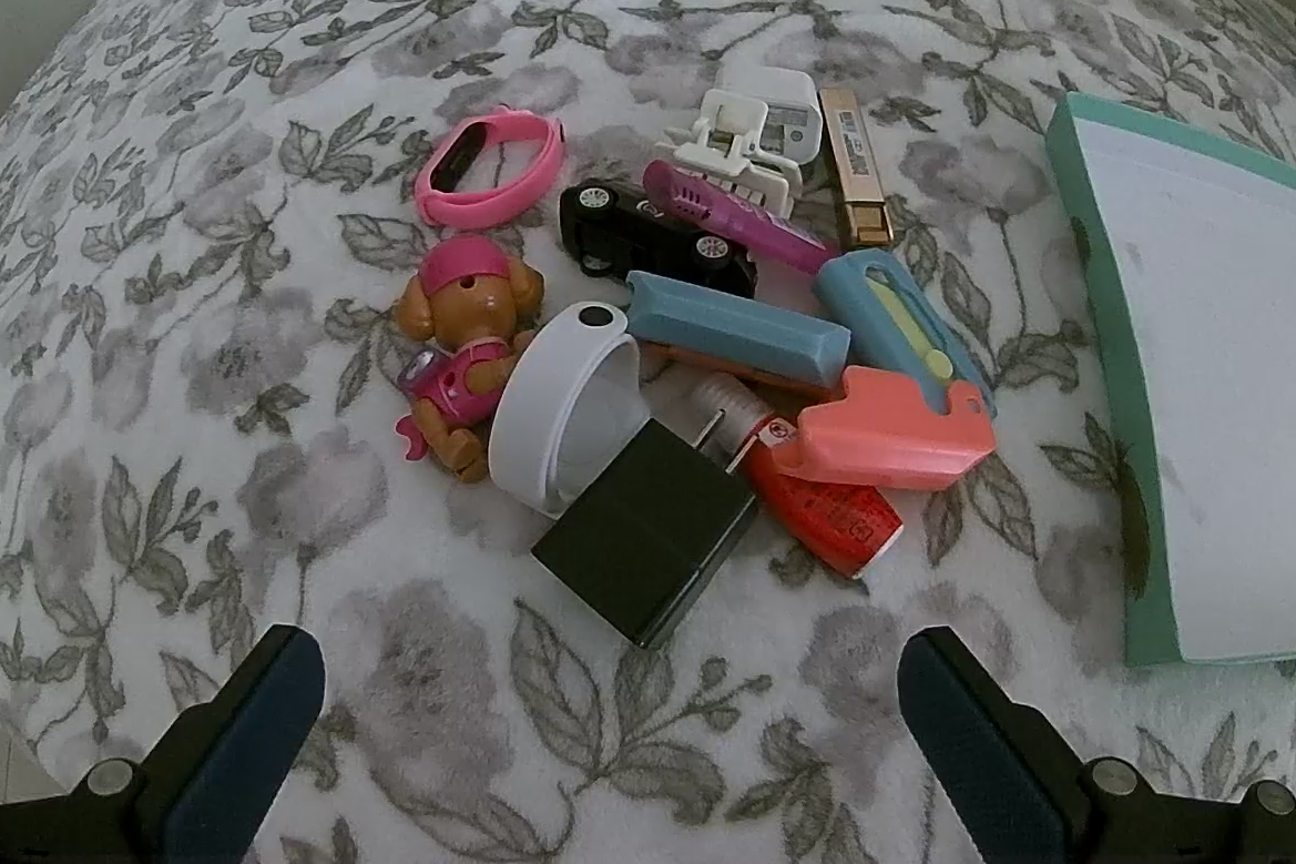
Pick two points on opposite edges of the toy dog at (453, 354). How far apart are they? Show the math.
Actual span ≈ 7.5 cm
Opposite edges: (418, 458), (492, 240)
Span in pixels = √((492 - 418)² + (458 - 240)²) = 230 px
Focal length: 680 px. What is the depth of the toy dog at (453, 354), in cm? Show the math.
Depth = focal length × actual span / span in pixels = 680 × 7.5 / 230 = 22.2 cm
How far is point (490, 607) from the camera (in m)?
0.204
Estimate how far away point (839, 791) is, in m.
0.169
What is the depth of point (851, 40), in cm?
27.2
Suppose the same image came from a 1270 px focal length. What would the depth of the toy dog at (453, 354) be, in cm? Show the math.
Depth = focal length × actual span / span in pixels = 1270 × 7.5 / 230 = 41.4 cm
